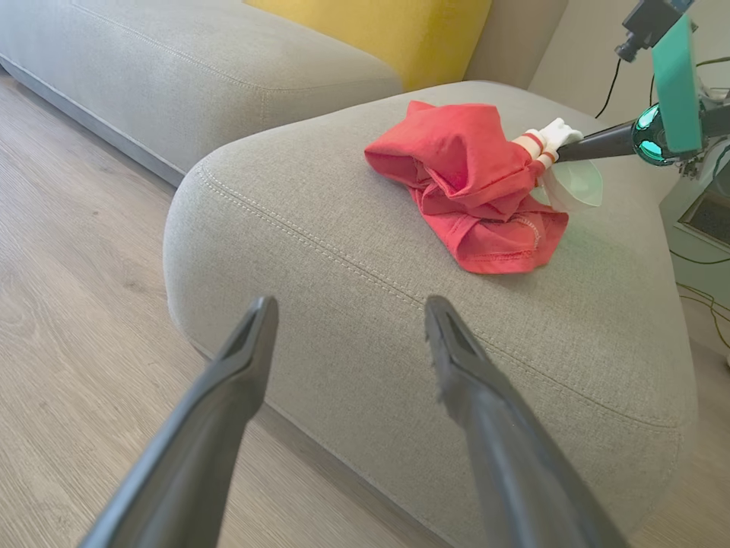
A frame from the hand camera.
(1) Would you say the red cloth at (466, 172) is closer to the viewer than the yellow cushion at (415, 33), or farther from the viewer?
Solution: closer
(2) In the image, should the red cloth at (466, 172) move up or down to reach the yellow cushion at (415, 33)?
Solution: up
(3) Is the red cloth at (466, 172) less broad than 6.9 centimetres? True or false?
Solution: false
